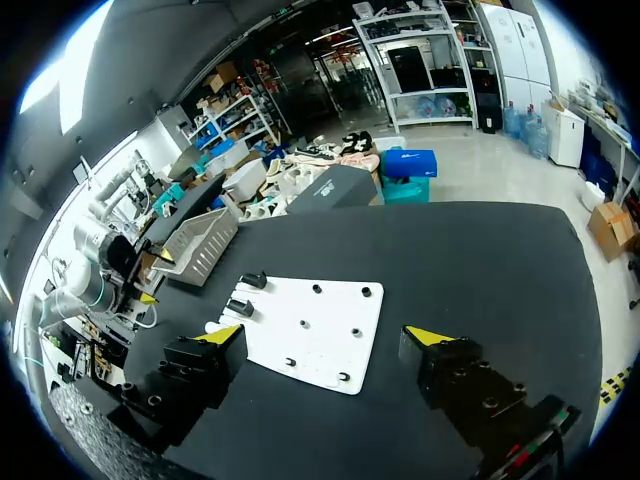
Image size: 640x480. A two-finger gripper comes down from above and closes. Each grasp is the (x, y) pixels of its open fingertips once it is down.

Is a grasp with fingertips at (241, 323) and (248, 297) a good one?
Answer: Yes

